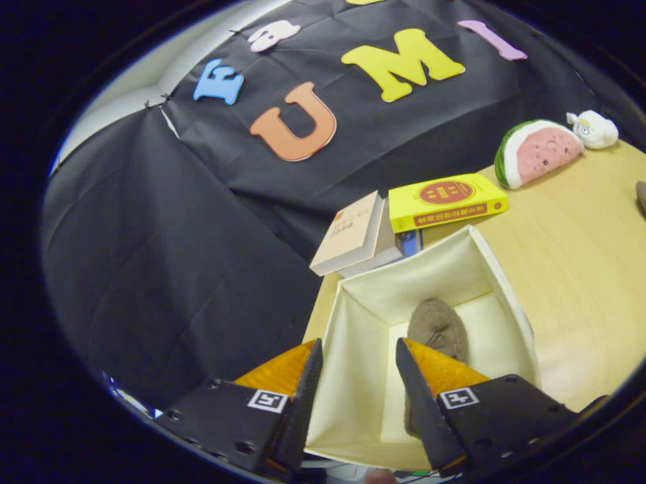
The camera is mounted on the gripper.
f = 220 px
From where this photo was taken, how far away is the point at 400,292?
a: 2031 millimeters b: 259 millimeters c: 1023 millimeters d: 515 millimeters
b: 259 millimeters
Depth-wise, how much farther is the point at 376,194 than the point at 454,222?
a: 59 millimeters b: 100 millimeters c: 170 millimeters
c: 170 millimeters
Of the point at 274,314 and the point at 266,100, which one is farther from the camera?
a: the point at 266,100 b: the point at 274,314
b: the point at 274,314
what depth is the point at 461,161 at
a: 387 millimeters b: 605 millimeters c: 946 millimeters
b: 605 millimeters
